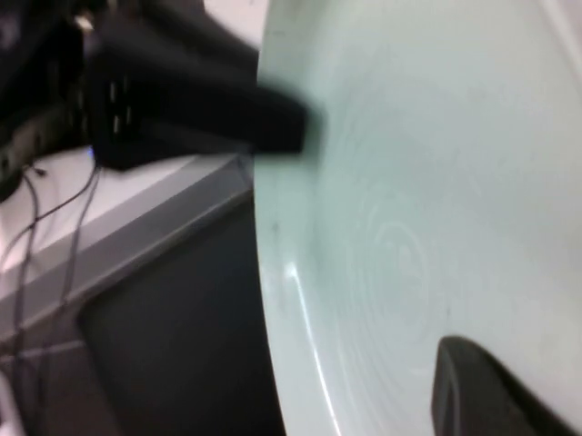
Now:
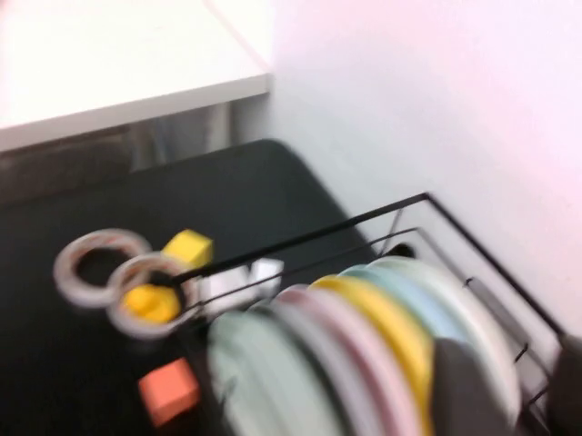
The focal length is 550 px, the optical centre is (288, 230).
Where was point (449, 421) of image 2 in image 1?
on the gripper
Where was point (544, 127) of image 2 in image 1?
out of view
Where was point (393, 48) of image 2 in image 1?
out of view
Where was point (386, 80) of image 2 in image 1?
out of view
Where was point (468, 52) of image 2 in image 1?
out of view
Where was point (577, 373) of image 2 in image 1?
on the gripper
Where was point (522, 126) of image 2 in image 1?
out of view
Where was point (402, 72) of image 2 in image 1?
out of view
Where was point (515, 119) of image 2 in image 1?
out of view
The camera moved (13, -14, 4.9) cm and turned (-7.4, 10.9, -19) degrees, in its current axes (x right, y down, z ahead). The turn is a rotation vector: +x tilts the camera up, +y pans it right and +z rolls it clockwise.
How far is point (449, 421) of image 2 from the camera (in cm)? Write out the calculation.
Same point in image 1: it moves with the camera, so can't triangulate
Estimated depth ~ 8.2 cm
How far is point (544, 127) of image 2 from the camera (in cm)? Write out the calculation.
Same point in image 1: out of view, so can't triangulate
Estimated depth ~ 43.6 cm
